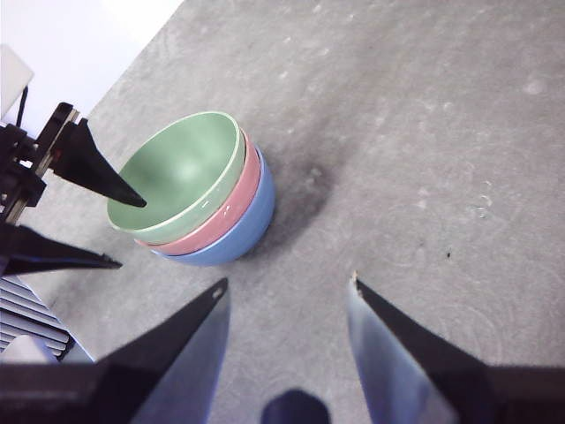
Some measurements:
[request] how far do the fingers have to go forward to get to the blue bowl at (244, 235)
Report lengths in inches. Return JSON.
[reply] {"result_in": 8.5}
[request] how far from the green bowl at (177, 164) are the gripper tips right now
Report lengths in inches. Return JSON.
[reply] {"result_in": 13.5}
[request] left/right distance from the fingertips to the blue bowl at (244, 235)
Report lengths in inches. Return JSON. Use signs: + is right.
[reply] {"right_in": -1.6}
